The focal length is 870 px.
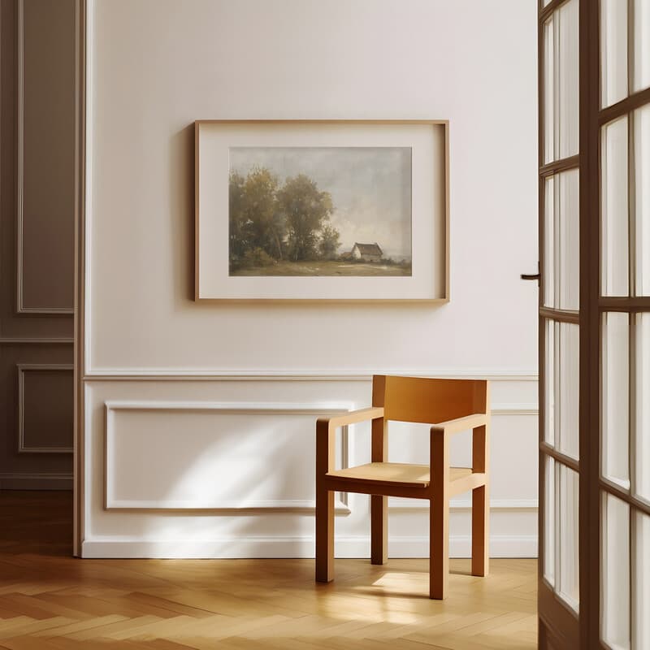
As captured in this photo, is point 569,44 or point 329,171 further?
point 329,171

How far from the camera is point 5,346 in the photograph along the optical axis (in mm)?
5113

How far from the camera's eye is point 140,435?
362 centimetres

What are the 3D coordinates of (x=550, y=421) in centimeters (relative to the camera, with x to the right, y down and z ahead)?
(61, 26, 236)

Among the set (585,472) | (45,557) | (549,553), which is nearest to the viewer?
(585,472)

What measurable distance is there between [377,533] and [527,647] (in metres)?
1.02

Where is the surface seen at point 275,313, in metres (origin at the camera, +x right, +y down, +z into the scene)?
(-0.21, -0.05, 3.63)

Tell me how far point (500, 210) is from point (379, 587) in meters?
1.59

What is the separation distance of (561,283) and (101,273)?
6.72 feet

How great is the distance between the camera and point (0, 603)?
296cm

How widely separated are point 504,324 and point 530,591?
108cm

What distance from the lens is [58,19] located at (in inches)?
201

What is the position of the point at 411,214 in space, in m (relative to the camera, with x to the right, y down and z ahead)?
(0.36, -0.46, 3.64)

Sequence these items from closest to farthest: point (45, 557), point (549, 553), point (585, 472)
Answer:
point (585, 472), point (549, 553), point (45, 557)

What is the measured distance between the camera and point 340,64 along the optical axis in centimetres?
361

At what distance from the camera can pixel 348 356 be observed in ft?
11.9

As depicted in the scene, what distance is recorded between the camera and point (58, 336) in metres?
5.13

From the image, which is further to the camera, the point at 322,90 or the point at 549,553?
the point at 322,90

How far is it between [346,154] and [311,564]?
1.67m

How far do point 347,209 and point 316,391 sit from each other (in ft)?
2.52

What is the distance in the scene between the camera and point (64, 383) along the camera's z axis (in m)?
5.13

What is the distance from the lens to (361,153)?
362 centimetres

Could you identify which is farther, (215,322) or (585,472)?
(215,322)
